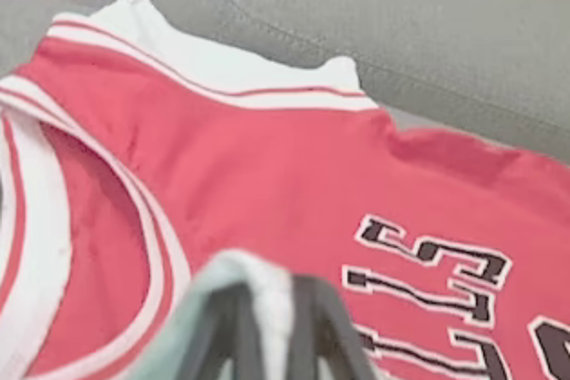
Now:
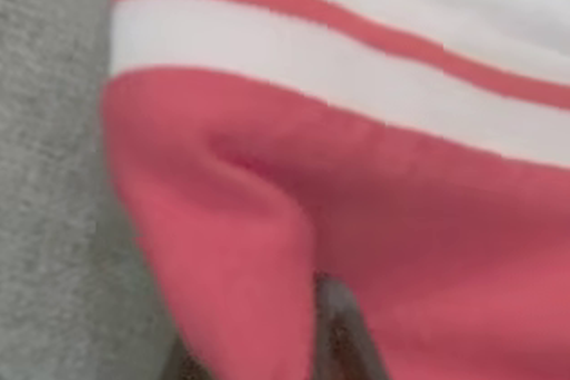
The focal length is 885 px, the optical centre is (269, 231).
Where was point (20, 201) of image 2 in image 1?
out of view
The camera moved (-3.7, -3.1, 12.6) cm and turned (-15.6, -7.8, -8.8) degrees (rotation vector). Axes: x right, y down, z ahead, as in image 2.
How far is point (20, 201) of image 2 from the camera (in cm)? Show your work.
In image 1: out of view, so can't triangulate
Depth: about 10.0 cm
